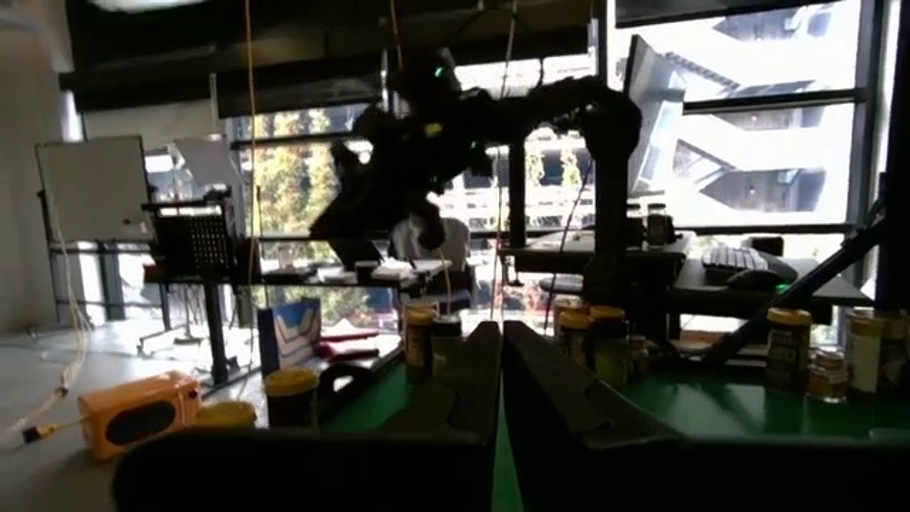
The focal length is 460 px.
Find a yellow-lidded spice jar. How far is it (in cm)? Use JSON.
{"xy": [788, 320], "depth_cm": 61.1}
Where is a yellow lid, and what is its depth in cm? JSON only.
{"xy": [292, 381], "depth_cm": 43.4}
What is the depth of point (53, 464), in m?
1.97
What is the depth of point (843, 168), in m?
2.87
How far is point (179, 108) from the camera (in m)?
3.52
